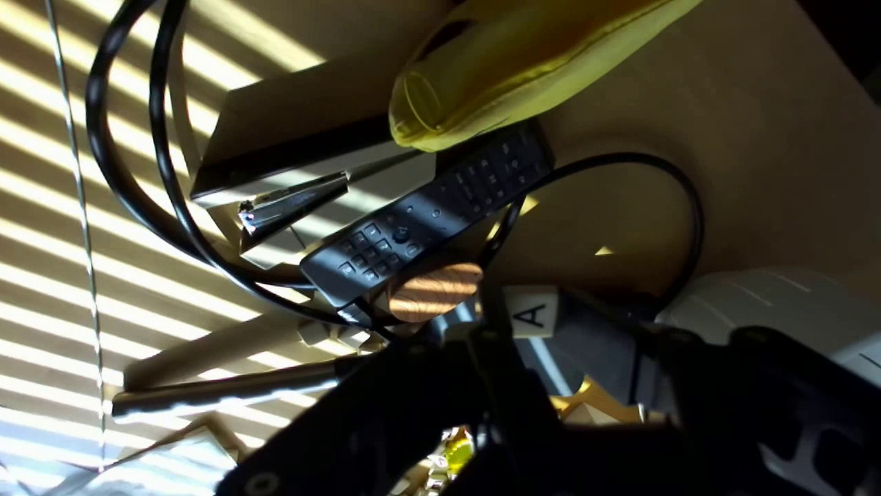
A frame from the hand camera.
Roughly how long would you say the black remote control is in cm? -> 18
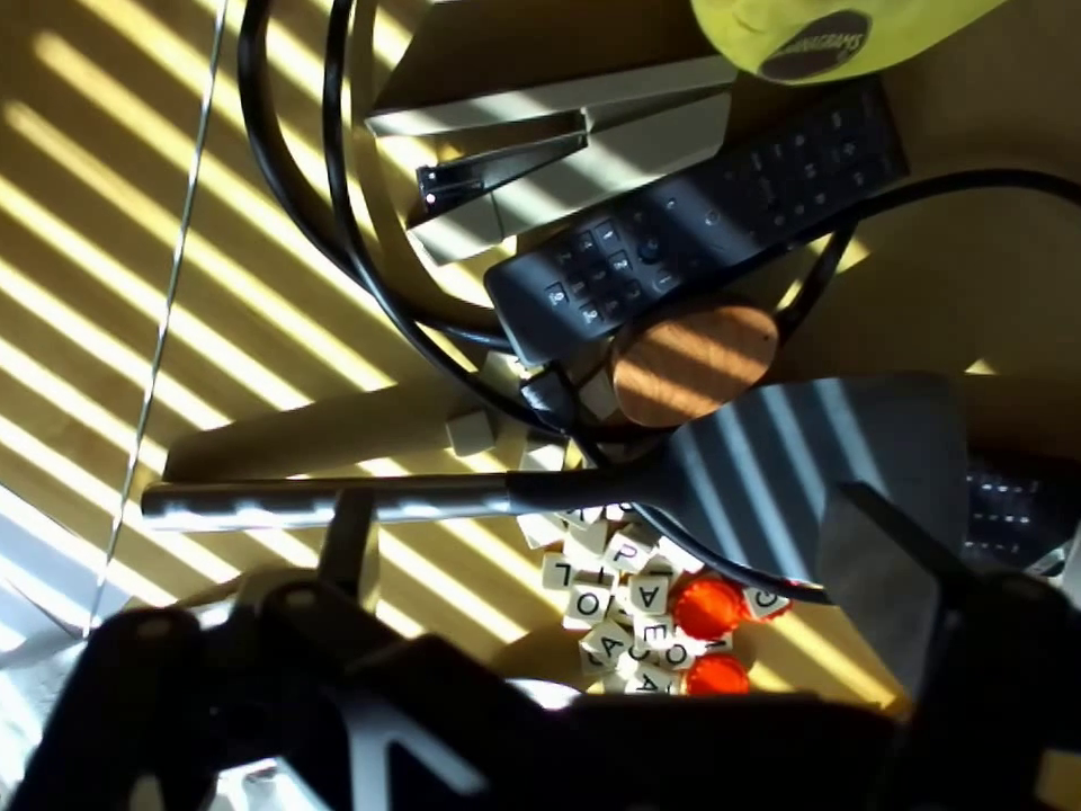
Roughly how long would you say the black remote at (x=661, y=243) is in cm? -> 17
